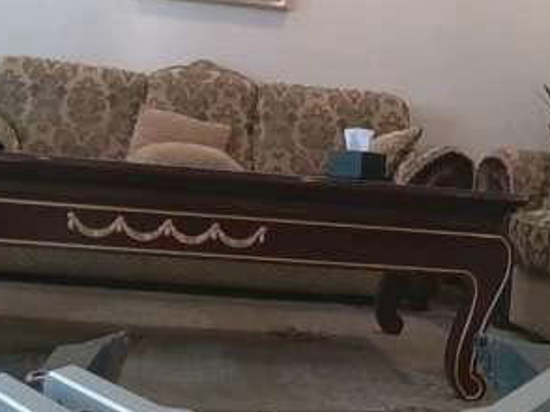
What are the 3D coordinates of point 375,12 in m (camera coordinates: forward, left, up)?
(3.889, -0.534, 1.040)

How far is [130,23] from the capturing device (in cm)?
374.6

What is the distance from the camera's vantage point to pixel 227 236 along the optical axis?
5.623 ft

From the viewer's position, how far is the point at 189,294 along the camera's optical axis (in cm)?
292.8

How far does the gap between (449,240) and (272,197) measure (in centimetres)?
44.4

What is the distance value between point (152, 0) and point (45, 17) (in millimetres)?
549

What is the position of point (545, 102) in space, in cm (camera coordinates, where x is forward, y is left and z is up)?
(402.3, -148.8, 57.6)

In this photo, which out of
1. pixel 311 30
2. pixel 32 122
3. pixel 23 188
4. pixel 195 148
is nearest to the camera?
pixel 23 188

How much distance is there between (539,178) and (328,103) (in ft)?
3.941

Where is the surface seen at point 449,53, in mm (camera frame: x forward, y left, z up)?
(3947, -946, 830)

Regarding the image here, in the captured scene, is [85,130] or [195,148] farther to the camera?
[85,130]

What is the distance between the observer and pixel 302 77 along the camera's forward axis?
386.3 cm

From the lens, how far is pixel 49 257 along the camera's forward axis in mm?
2849

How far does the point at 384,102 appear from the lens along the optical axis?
3.615 m

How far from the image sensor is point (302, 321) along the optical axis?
8.530 feet

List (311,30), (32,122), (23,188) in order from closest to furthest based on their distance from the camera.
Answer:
(23,188)
(32,122)
(311,30)

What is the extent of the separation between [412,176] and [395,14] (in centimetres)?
135.3

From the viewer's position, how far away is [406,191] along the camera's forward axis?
67.42 inches

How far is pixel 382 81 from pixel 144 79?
126.4 cm

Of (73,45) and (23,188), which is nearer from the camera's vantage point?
(23,188)

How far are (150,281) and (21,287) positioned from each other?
19.31 inches

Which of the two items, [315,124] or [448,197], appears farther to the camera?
[315,124]

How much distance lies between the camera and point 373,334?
2480mm
